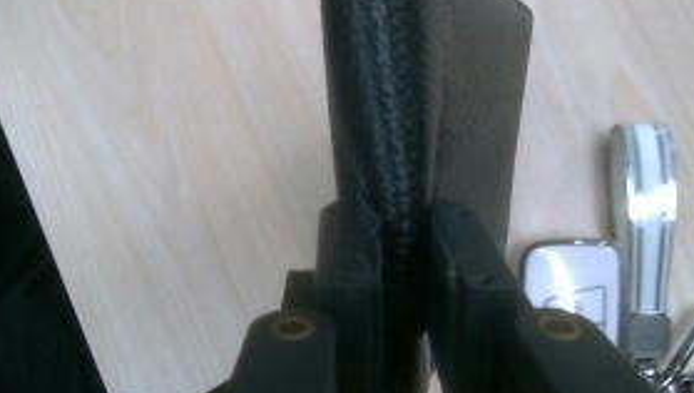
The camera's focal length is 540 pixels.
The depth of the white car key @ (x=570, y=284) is 207 mm.
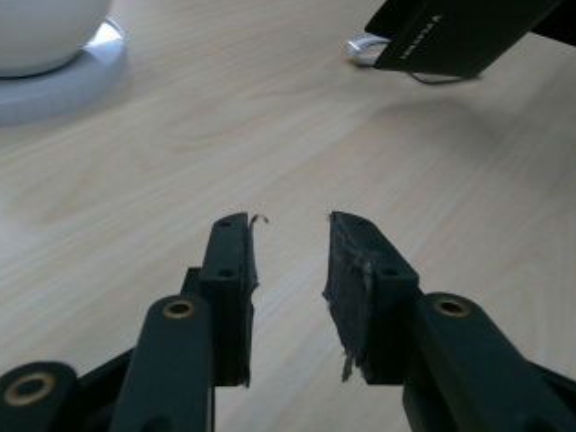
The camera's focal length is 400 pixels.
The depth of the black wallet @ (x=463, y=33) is 263 mm.
